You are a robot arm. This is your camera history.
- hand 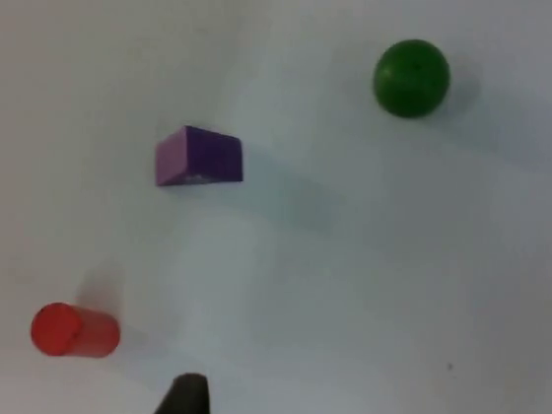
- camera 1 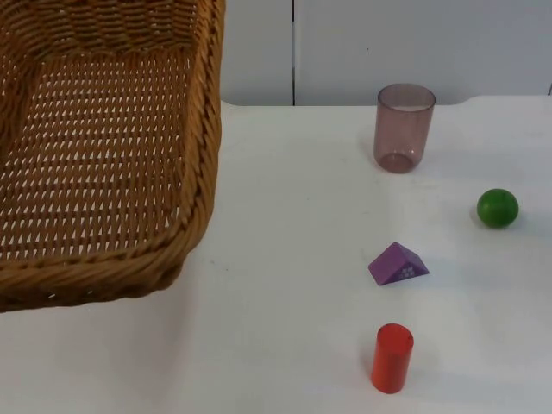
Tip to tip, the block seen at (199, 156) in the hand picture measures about 0.058 meters.
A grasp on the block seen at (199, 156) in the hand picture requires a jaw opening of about 0.035 meters.
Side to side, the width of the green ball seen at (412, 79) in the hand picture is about 0.043 meters.
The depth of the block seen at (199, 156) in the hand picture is 0.369 meters.
